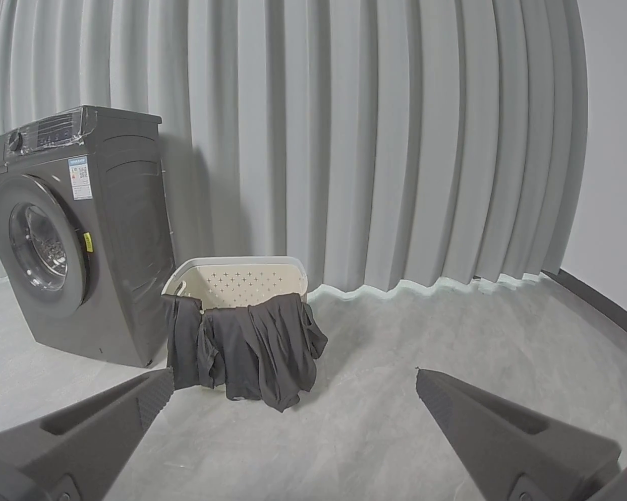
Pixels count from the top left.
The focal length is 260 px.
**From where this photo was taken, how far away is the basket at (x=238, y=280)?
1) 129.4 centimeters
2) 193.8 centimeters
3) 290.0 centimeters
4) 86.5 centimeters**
4

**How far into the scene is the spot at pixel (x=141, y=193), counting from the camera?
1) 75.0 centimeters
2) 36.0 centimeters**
1

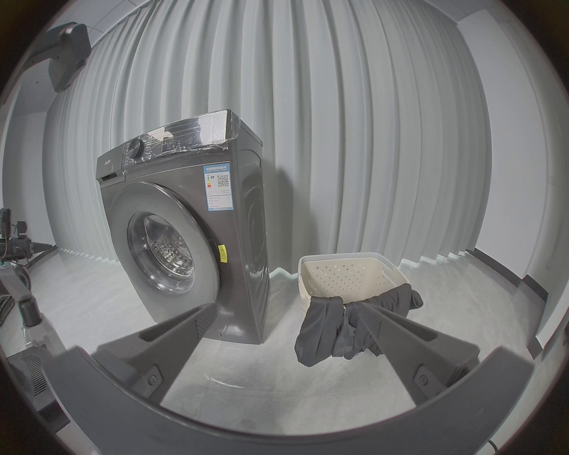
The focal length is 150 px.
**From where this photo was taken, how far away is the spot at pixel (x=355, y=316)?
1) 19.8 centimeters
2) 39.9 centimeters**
2

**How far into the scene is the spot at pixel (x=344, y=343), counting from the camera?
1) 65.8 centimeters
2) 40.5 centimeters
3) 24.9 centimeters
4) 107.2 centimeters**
2

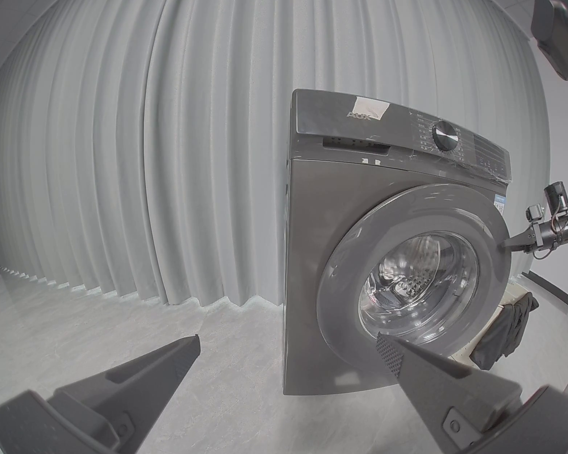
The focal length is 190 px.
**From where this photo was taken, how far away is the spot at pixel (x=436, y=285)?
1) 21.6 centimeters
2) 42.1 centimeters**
2

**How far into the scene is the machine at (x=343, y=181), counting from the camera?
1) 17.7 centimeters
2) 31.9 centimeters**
2

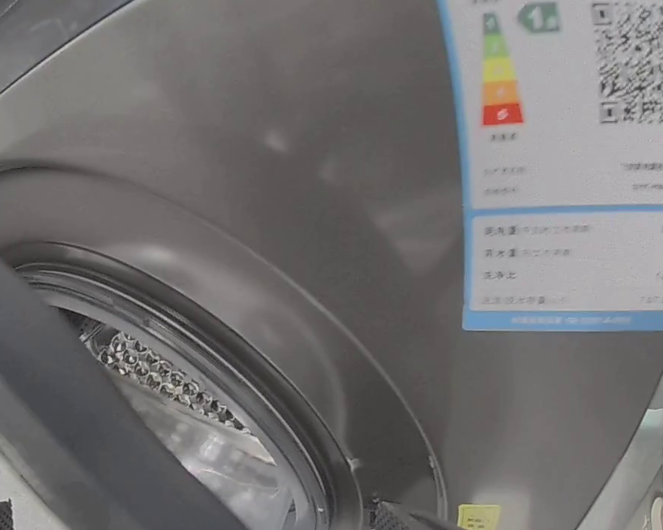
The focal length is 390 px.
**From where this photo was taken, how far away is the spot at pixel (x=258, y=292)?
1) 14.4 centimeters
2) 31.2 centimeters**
1

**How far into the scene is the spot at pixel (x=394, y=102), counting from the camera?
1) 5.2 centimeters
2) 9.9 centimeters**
2

